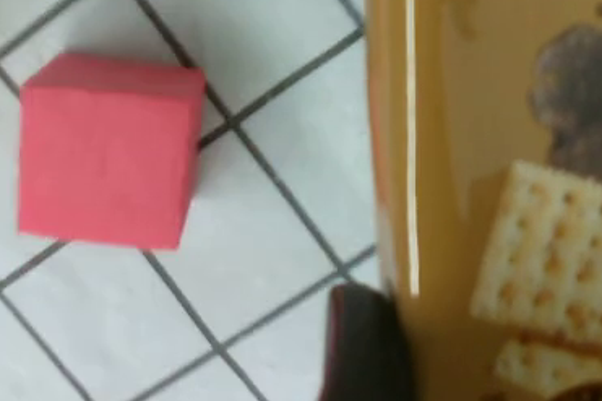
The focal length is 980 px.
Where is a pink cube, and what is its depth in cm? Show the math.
Location: (111, 127)
Edge pixels: (96, 241), (116, 60)
Apparent size = √((116 - 96)² + (241 - 60)²) = 182 px
Real size ≈ 4.5 cm
Depth = focal length · real size / apparent size = 980 · 4.5 / 182 = 24.2 cm
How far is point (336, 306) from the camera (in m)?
0.109
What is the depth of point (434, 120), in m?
0.089
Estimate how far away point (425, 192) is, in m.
0.091
